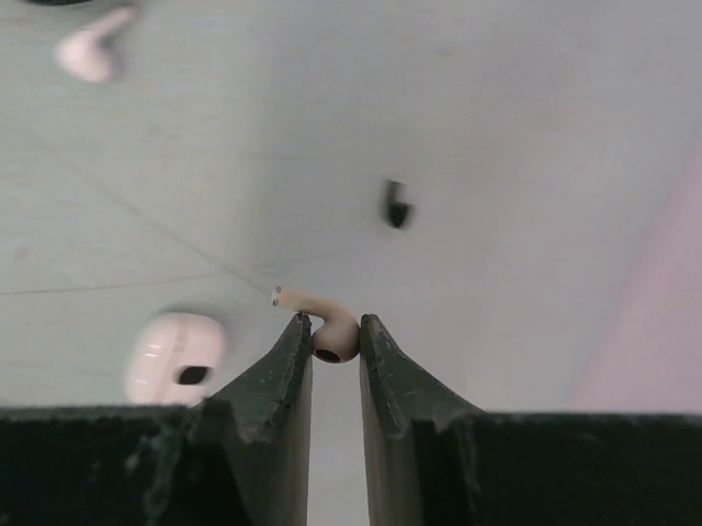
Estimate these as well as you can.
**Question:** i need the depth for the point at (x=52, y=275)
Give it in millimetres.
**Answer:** Close to 202mm.

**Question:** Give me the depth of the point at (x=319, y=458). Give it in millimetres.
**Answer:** Close to 380mm.

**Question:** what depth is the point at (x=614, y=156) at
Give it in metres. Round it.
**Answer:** 0.42m, roughly.

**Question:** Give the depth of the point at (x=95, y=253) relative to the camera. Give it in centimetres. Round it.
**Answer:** 21cm.

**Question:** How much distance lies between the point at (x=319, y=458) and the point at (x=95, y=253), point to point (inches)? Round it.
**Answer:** approx 10in

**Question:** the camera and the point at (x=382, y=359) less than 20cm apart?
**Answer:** Yes.

